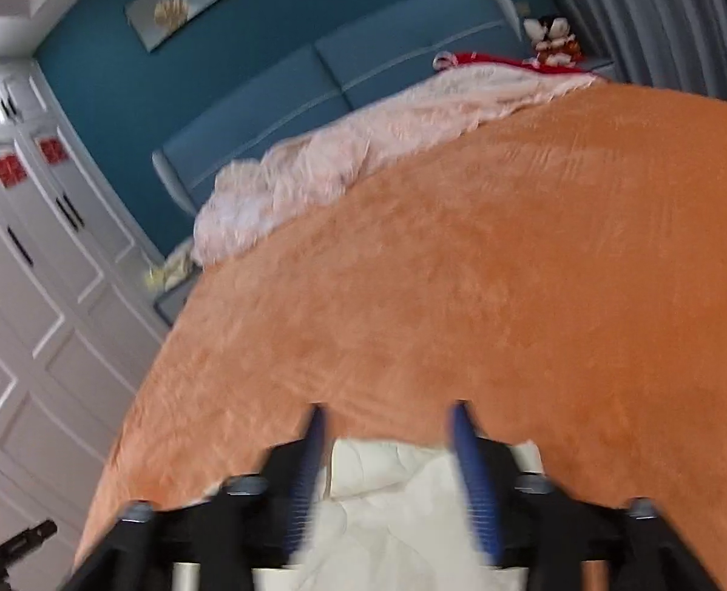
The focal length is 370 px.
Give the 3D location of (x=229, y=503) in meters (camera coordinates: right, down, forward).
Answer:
(-0.030, 0.044, 0.069)

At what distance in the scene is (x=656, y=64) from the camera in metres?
1.039

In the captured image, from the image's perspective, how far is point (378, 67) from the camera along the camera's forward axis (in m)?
1.505

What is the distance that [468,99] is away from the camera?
119.4 centimetres

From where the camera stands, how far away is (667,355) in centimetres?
24.7

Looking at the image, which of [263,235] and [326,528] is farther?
[263,235]

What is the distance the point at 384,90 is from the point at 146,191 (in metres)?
1.394

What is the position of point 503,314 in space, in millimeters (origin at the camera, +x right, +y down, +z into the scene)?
(160, 21, 410)

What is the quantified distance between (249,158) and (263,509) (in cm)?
179.1

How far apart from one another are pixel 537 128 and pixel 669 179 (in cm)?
53.1

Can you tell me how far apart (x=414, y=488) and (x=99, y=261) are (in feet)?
6.390

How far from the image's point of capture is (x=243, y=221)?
137.1cm

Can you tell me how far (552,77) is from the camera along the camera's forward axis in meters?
1.101

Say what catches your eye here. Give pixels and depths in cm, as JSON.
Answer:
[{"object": "garment", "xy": [386, 580], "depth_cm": 21.1}]

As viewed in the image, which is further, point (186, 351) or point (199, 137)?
point (199, 137)

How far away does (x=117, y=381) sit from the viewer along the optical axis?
1.385 metres

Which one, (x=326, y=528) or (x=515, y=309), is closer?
(x=326, y=528)

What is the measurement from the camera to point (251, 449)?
1.510ft
